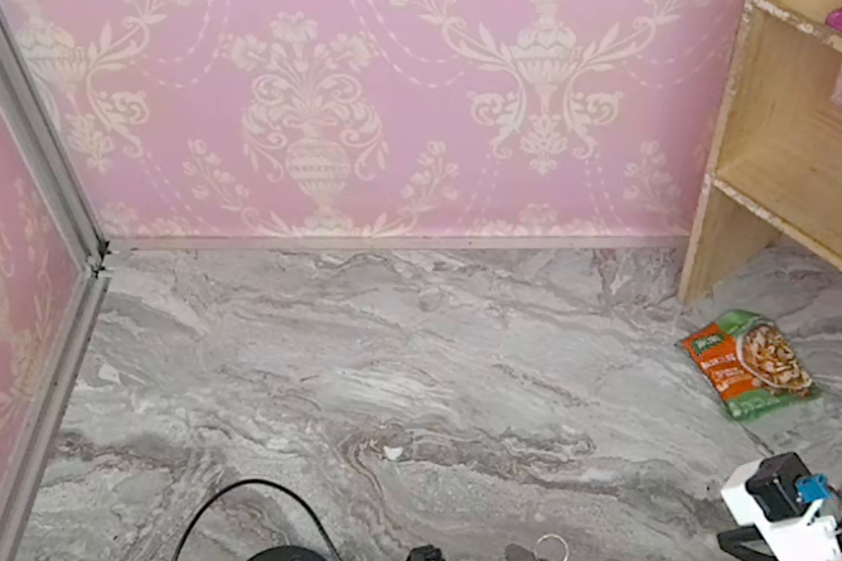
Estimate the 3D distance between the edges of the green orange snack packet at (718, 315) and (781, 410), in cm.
14.4
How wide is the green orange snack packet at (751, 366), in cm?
12.5
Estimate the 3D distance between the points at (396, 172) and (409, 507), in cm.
44.1
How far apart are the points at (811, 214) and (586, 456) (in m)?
0.348
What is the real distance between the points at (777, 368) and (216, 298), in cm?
69.1
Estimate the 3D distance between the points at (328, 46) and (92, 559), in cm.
60.3
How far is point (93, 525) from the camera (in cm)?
97.6
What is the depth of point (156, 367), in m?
1.111
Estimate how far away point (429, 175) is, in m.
1.192
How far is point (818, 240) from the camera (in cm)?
94.4
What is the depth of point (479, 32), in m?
1.036
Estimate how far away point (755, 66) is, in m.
0.920
